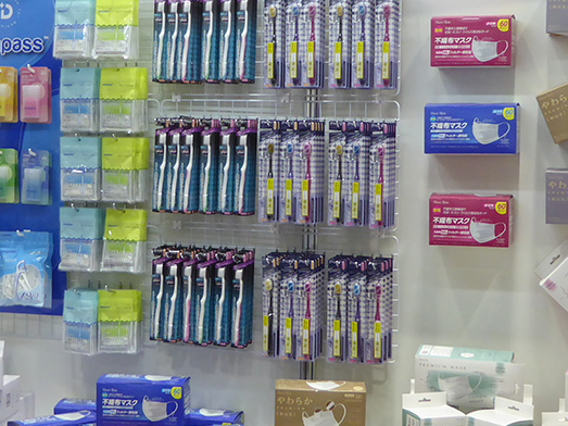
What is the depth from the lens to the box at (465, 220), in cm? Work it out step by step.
Edge pixels: (428, 219), (511, 221)
Physical size across the line of sight ~ 18.5 cm
Size in pixels = sqrt((511 - 428)**2 + (221 - 219)**2) = 83 px
Focal length ~ 1170 px
Depth = focal length * physical size / size in pixels = 1170 * 18.5 / 83 = 260.8 cm
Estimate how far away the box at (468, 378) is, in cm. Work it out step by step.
Edge pixels: (415, 375), (523, 384)
Physical size across the line of sight ~ 24.0 cm
Size in pixels = sqrt((523 - 415)**2 + (384 - 375)**2) = 108 px
Depth = focal length * physical size / size in pixels = 1170 * 24.0 / 108 = 260.0 cm
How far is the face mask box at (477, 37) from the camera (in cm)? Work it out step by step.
Edge pixels: (430, 40), (513, 40)
Physical size across the line of sight ~ 18.3 cm
Size in pixels = 513 - 430 = 83 px
Depth = focal length * physical size / size in pixels = 1170 * 18.3 / 83 = 258.0 cm
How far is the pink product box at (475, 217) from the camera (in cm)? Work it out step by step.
Edge pixels: (428, 218), (511, 221)
Physical size across the line of sight ~ 18.5 cm
Size in pixels = sqrt((511 - 428)**2 + (221 - 218)**2) = 83 px
Depth = focal length * physical size / size in pixels = 1170 * 18.5 / 83 = 260.8 cm
